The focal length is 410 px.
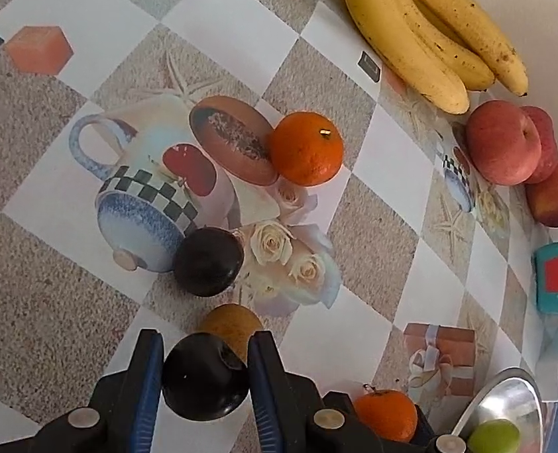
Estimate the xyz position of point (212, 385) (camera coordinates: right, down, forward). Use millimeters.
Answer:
(-18, 45, 108)

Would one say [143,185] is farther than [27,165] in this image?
Yes

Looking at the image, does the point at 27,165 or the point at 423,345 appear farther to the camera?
the point at 423,345

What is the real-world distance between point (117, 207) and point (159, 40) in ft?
0.290

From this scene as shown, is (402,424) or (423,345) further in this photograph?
(423,345)

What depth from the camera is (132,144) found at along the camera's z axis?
0.160 meters

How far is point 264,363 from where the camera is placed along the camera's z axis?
0.103 metres

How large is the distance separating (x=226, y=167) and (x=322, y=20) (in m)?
0.142

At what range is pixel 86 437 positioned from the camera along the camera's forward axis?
66 millimetres

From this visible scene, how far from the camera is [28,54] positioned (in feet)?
0.457

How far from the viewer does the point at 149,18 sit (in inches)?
6.93

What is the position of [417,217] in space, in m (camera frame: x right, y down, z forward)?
(0.091, -0.006, 0.255)

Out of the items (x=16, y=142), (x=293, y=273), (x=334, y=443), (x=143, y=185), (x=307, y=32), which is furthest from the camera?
(x=307, y=32)

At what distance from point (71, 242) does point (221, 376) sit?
7.7 centimetres

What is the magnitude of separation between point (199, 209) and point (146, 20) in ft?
0.327

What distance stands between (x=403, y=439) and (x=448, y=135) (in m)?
0.238

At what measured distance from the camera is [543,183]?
0.378 meters

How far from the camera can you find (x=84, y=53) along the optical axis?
154 millimetres

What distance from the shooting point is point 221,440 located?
6.07 inches

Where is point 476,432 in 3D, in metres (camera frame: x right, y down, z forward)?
(0.152, 0.146, 0.247)

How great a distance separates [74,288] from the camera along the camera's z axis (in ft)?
0.443

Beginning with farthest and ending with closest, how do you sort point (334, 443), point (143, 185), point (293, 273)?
point (293, 273)
point (143, 185)
point (334, 443)

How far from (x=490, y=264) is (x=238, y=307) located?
24.7cm
